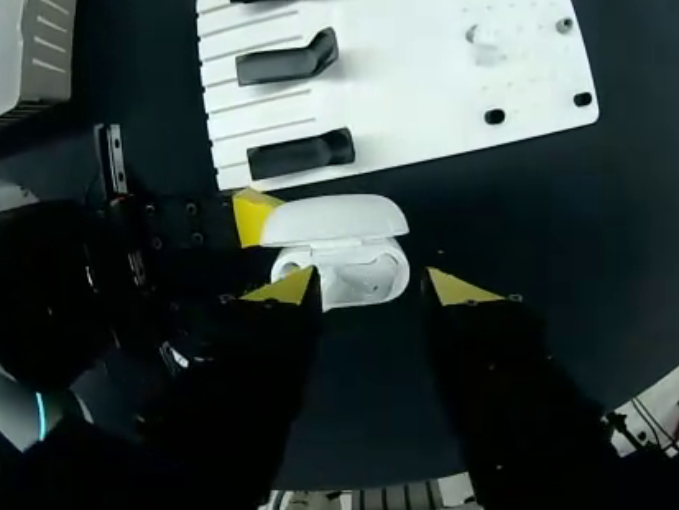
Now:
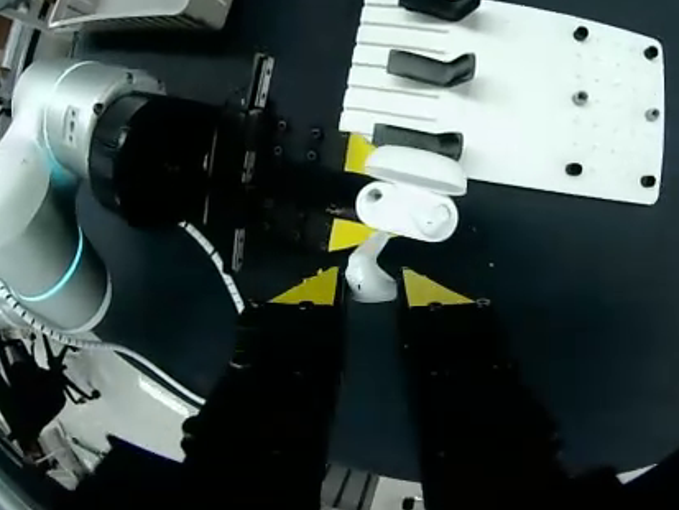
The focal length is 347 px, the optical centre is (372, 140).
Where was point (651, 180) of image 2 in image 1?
[586, 96]
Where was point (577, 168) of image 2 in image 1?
[498, 114]
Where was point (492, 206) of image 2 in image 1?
[414, 189]
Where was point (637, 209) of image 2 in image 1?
[579, 133]
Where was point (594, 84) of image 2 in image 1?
[486, 13]
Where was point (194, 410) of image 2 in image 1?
hidden
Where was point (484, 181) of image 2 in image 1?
[394, 167]
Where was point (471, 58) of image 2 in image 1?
[329, 33]
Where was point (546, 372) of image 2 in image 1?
[543, 328]
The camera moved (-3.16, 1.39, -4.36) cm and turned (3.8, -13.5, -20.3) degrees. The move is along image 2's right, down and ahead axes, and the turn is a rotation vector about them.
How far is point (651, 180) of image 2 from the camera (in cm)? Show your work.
In image 1: (586, 96)
Lens distortion: too large to triangulate
Depth ≈ 22.9 cm
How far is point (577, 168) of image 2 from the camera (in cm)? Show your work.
In image 1: (498, 114)
Lens distortion: too large to triangulate
Depth ≈ 24.7 cm
